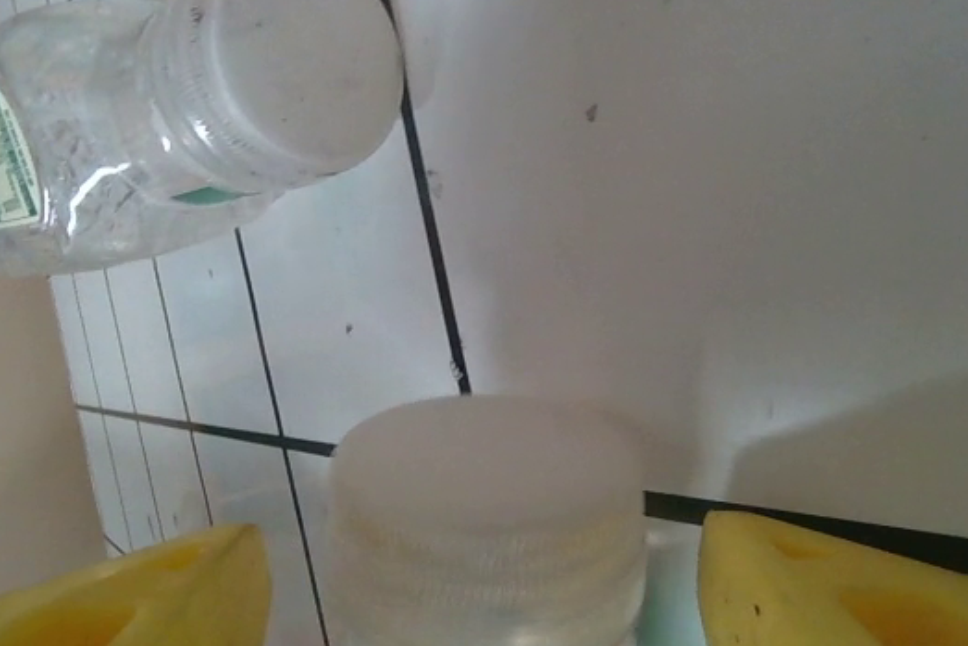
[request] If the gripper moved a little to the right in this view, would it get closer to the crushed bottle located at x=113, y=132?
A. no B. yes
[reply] A
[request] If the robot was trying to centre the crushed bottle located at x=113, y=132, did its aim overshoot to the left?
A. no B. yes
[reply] A
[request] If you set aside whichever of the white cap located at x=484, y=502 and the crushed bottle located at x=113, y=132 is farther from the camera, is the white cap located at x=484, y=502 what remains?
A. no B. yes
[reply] B
